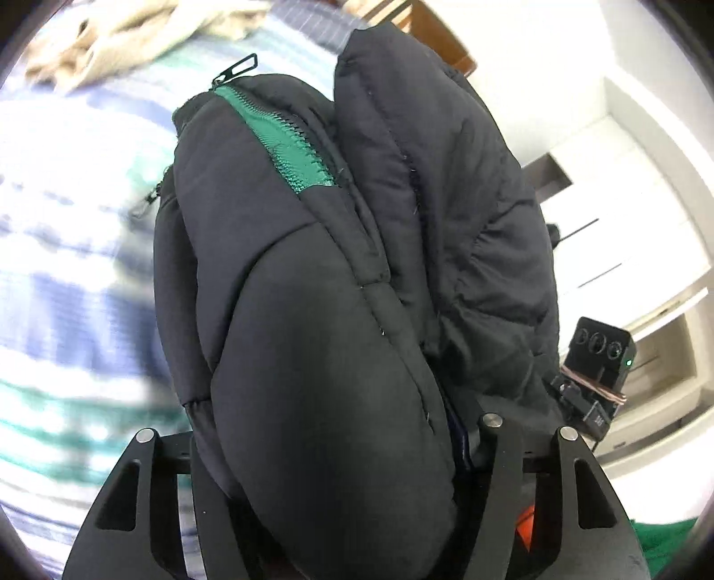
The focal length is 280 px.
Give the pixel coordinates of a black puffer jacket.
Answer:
(321, 338)

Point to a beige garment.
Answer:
(125, 40)

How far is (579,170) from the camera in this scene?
1883 mm

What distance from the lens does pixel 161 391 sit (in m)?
0.130

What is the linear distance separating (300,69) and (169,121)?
0.535 meters

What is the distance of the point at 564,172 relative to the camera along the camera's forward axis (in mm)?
2008

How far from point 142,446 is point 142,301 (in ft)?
0.391

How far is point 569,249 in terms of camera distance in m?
2.016

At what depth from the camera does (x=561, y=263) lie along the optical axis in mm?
2069

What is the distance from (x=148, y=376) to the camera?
0.128 meters

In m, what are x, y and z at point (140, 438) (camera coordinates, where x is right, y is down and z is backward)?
(-0.072, 0.046, -0.061)

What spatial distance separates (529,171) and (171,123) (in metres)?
3.144

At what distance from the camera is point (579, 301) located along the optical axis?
76.31 inches

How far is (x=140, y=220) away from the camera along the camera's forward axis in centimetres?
15.6

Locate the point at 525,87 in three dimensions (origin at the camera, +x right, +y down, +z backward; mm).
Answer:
(1282, -1624, -1380)

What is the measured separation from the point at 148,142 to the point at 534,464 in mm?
345

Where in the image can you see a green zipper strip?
(285,142)
